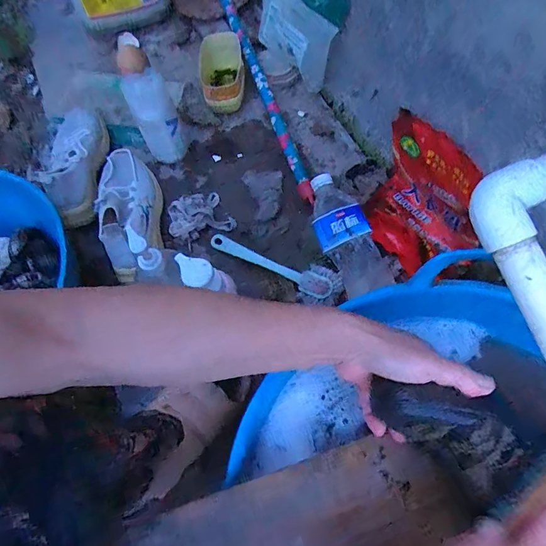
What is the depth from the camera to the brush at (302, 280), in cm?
58.2
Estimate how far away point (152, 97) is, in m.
0.585
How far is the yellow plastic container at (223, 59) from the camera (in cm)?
74.1
